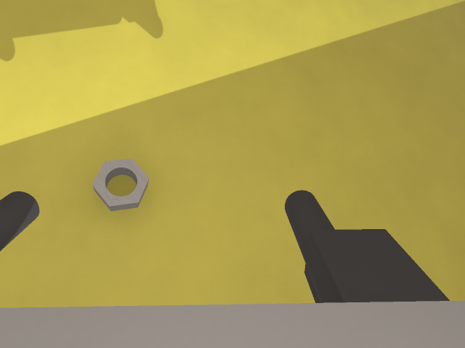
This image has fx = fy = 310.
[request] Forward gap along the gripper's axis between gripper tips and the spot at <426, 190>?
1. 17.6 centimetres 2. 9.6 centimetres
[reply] 1. 17.6 centimetres
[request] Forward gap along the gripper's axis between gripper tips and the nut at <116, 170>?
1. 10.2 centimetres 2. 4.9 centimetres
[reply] 1. 10.2 centimetres
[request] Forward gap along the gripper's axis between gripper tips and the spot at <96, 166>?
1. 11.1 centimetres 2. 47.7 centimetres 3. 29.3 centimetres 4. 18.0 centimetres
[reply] 1. 11.1 centimetres
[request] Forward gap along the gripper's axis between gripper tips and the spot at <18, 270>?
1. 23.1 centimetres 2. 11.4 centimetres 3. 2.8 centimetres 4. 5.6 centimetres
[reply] 4. 5.6 centimetres
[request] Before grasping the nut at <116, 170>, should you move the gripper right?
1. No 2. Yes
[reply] 1. No
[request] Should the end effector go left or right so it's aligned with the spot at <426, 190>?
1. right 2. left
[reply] 1. right
